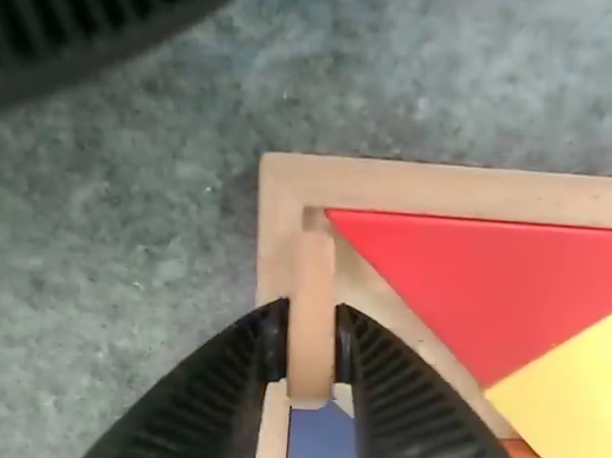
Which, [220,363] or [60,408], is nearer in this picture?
[220,363]

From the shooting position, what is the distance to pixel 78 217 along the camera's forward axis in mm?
129

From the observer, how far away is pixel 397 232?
0.116m

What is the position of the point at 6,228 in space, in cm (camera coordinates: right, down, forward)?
(-7.3, 0.0, 13.1)

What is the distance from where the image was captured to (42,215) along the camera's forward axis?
0.129 metres

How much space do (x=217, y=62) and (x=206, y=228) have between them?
40mm

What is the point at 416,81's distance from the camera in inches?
4.43

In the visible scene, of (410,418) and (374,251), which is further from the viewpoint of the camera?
(374,251)

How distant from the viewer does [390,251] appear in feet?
0.388

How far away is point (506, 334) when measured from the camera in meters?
0.127

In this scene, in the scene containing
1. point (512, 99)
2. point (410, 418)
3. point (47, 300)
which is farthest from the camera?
point (47, 300)

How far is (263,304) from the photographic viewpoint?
126 millimetres

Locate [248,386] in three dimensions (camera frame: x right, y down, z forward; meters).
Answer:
(-0.011, 0.030, 0.097)

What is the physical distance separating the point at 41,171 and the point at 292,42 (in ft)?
0.216

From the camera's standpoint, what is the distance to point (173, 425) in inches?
3.39

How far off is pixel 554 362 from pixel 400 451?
7.0 centimetres

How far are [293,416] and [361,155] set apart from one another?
0.075 metres

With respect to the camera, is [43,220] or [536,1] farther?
[43,220]

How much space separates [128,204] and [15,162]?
0.086ft

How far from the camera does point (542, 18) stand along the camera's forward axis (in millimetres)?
106

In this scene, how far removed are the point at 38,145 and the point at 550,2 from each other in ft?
0.382

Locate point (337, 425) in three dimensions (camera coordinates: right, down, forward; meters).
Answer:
(0.009, 0.056, 0.143)

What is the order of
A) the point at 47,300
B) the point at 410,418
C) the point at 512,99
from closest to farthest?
the point at 410,418, the point at 512,99, the point at 47,300
